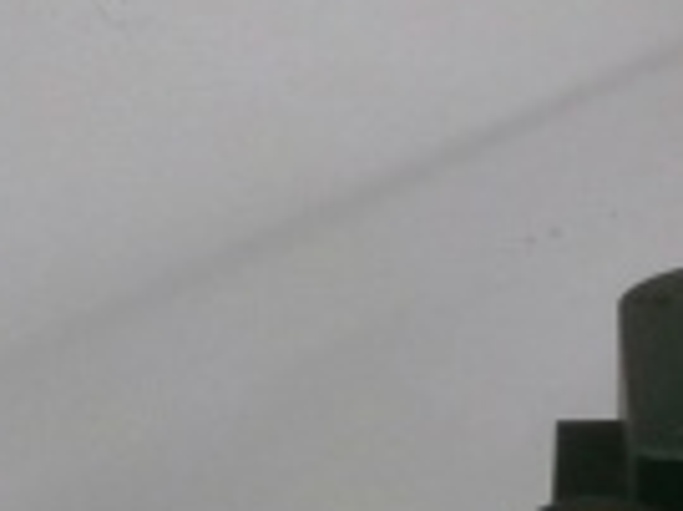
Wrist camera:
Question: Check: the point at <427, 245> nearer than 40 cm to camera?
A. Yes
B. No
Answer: A

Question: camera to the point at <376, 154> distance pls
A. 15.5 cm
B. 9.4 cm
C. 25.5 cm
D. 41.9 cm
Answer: C

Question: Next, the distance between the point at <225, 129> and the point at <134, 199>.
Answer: 2.7 cm

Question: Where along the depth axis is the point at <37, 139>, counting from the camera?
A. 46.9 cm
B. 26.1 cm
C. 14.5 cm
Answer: B

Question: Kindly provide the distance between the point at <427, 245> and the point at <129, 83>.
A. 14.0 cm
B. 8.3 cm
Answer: B

